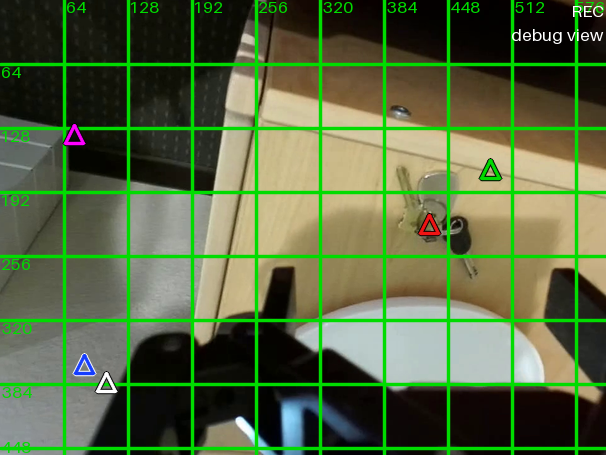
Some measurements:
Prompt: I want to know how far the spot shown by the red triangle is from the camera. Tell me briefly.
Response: Somewhere near 311 millimeters.

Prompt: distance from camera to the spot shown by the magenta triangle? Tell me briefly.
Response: 1075 millimeters, roughly.

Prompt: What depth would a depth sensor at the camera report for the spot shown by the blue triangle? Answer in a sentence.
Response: I'd estimate 665 millimeters.

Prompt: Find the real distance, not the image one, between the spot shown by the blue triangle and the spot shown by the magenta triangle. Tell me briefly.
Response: Just about 606 millimeters.

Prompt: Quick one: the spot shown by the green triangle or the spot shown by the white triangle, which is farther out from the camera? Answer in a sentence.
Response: That would be the spot shown by the white triangle.

